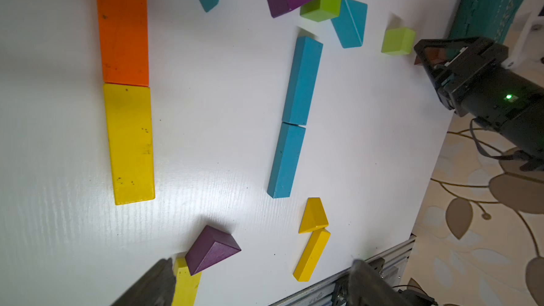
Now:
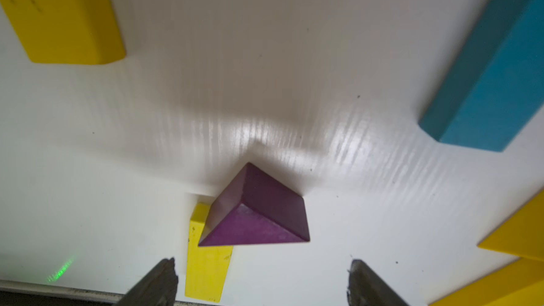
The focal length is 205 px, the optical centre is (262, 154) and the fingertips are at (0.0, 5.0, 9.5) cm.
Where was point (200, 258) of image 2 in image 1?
[180, 294]
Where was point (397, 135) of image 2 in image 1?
[260, 197]
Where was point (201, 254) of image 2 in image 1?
[182, 289]
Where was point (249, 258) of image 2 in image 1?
[208, 282]
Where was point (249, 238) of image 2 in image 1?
[217, 259]
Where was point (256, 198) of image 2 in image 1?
[217, 238]
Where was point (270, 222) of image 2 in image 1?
[226, 246]
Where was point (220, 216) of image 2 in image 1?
[201, 254]
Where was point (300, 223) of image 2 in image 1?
[235, 244]
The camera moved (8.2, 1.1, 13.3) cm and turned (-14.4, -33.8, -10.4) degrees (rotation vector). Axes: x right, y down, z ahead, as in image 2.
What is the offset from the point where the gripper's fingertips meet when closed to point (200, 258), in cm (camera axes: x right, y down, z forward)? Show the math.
Match in image 1: (180, 294)
Lens distortion: small
With the camera's turn undone = (180, 294) rotated by (14.4, 33.8, 10.4) degrees = (292, 218)
Shift in x = 292 − 200 = 92 px
Pixels from centre = 292 − 262 = 30 px
Depth = (focal length × move right − pixels from centre × move ahead) ÷ shift = (205 × 8.2 − 30 × 13.3) ÷ 92 = (1681 − 399) ÷ 92 = 1282 ÷ 92 = 13.9 cm
Right of the camera ≈ -4.2 cm
Down from the camera ≈ 6.6 cm
From the fingertips = (right, down, depth) − fingertips = (-4.2, 6.6, 13.9) − (0.0, 5.0, 9.5) = (-4.2, 1.6, 4.4) cm
Would closing now pinch that exact spot? no
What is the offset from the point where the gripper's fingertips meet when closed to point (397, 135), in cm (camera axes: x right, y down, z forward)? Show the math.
Match in image 1: (260, 197)
Lens distortion: small, but non-square pixels can throw off triangulation
Estimated depth ≈ 10.0 cm
Right of the camera = (x − centre x) × depth ÷ focal length = (397 − 262) × 10.0 ÷ 205 = 6.6 cm
Down from the camera = (y − centre y) × depth ÷ focal length = (135 − 154) × 10.0 ÷ 205 = -0.9 cm
From the fingertips = (right, down, depth) − fingertips = (6.6, -0.9, 10.0) − (0.0, 5.0, 9.5) = (6.6, -5.9, 0.5) cm
Would closing now pinch that exact spot? no
